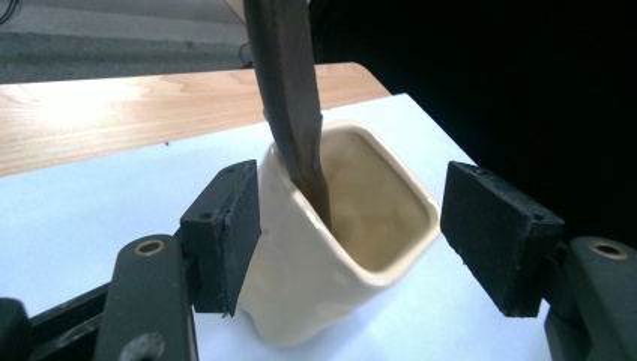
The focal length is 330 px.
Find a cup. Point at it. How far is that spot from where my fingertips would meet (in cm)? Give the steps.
Where the fingertips would meet: pixel (347, 186), depth ≈ 11.2 cm
Cup: pixel (319, 269), depth ≈ 13.8 cm
Ahead = object depth - fingertip depth = 13.8 - 11.2 = 2.6 cm
Right of the fingertips ≈ -1.0 cm
Down from the fingertips ≈ 3.6 cm
Straight-line distance = √(ahead² + right² + down²) = √(2.6² + (-1.0)² + 3.6²) = 4.6 cm
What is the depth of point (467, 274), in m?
0.330
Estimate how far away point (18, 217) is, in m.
0.183
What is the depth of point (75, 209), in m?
0.199
